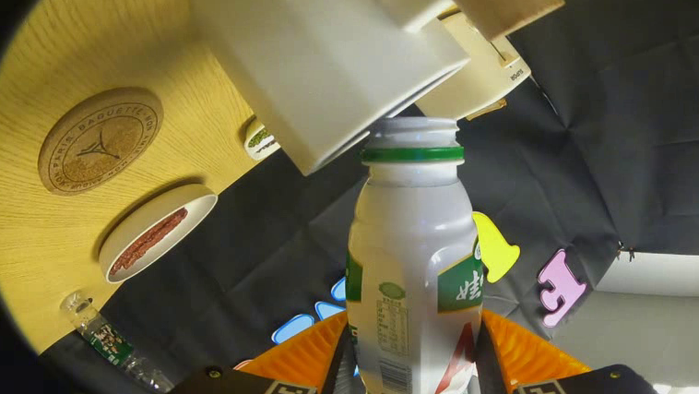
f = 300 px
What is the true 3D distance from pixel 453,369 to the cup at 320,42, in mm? 143
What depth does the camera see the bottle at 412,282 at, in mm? 93
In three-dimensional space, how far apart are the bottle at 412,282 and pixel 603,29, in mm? 1032
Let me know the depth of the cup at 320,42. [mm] 76
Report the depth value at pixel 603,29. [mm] 522
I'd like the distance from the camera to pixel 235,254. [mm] 703
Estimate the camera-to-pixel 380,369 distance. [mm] 108
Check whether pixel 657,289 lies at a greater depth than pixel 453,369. Yes
